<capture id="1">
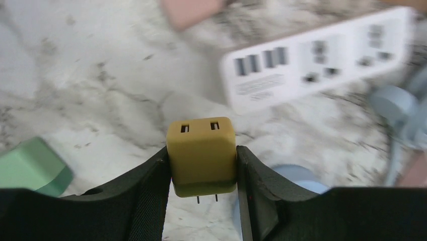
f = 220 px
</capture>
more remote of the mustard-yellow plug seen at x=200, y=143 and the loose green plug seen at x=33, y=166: loose green plug
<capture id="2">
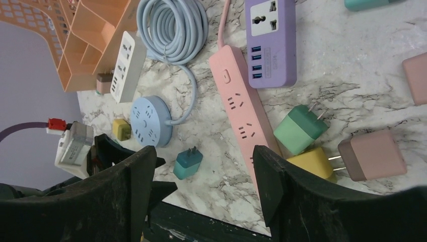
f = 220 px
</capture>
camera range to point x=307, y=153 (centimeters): 24.5
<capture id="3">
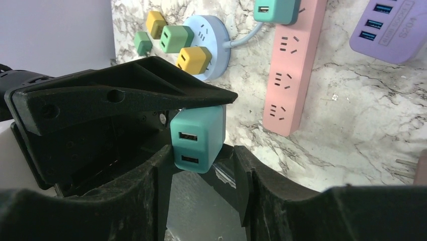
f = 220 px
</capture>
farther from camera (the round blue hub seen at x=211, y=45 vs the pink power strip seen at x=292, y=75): round blue hub
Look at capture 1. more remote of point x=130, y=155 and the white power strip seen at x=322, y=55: point x=130, y=155
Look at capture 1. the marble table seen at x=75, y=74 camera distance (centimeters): 16.1
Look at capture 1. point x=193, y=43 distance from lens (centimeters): 17.2
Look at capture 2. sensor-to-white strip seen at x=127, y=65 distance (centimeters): 44.5
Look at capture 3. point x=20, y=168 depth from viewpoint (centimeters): 12.6
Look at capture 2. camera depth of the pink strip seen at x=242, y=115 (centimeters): 28.9
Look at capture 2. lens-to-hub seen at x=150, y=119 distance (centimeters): 42.7
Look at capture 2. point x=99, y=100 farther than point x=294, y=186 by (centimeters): 55.1
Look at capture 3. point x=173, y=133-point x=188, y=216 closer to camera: point x=173, y=133
